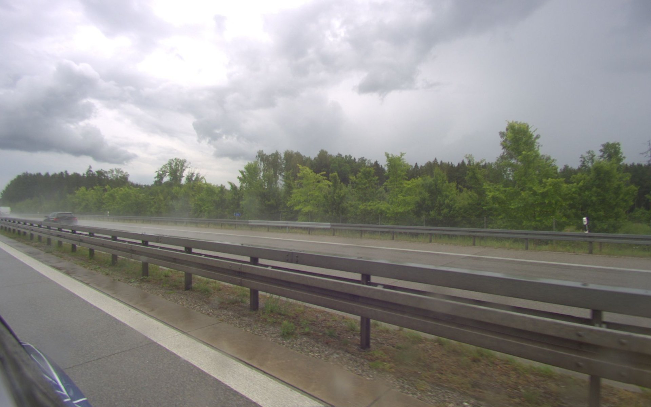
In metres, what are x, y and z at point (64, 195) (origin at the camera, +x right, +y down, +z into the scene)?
(-56.80, -1.53, 75.22)

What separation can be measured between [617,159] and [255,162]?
1000 inches

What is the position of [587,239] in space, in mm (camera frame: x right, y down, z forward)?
(9576, 1292, 12139)

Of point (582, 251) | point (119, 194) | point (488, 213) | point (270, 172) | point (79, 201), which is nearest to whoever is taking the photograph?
point (582, 251)

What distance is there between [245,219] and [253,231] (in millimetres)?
6822

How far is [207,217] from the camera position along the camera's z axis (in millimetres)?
34858

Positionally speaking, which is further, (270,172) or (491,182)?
(270,172)

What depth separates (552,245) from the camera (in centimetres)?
1456

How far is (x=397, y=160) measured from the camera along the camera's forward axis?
21.8 m

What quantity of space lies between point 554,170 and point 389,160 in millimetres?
8670

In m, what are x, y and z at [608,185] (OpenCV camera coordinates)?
(12.33, -0.72, 14.48)

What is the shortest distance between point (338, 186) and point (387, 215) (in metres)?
4.76

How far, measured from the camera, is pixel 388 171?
71.9 ft

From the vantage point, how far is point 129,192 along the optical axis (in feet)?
167

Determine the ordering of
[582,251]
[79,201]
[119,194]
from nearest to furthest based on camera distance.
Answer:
[582,251] → [119,194] → [79,201]

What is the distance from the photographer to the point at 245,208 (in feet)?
102

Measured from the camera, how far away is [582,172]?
15.0 metres

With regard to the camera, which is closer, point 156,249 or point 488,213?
point 156,249

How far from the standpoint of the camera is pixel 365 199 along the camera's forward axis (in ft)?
74.7

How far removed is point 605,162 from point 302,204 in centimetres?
1765

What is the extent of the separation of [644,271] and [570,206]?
7.50m

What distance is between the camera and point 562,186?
14.9 meters

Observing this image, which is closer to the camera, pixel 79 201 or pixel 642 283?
pixel 642 283
